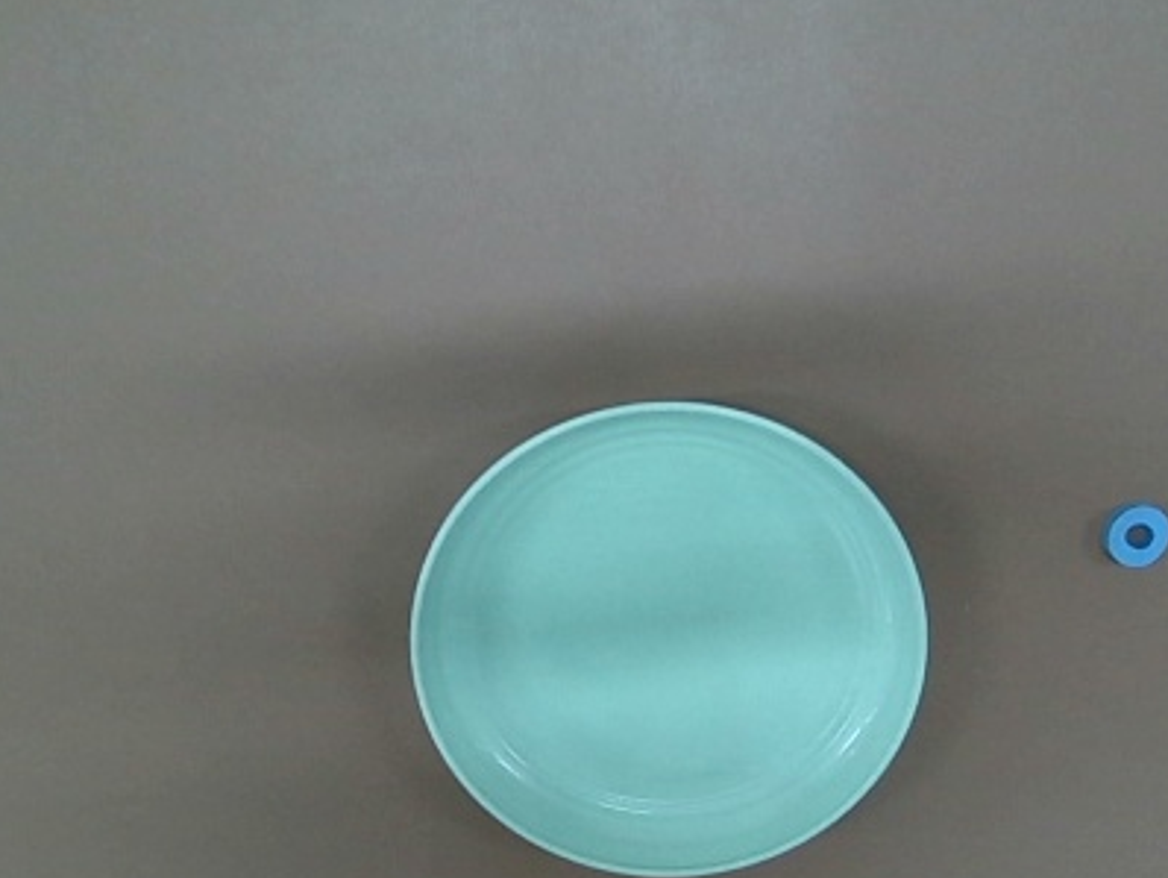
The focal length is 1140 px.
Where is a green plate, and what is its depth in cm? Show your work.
Location: (673, 641)
Opposite edges: (412, 640), (925, 640)
Apparent size = 925 - 412 = 513 px
True size ≈ 19.6 cm
Depth = focal length · true size / apparent size = 1140 · 19.6 / 513 = 43.6 cm
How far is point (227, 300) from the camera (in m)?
0.42
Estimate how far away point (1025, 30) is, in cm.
39.2
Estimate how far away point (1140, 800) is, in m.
0.49
